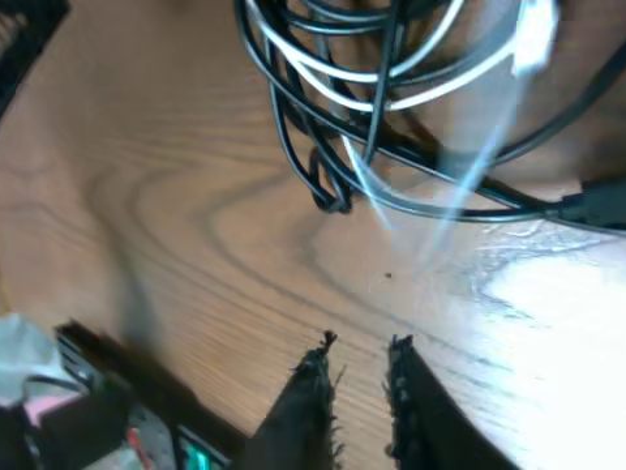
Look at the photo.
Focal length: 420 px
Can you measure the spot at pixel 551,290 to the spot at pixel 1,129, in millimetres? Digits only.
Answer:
692
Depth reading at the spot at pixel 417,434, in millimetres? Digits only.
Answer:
62
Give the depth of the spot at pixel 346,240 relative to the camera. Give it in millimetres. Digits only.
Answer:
211
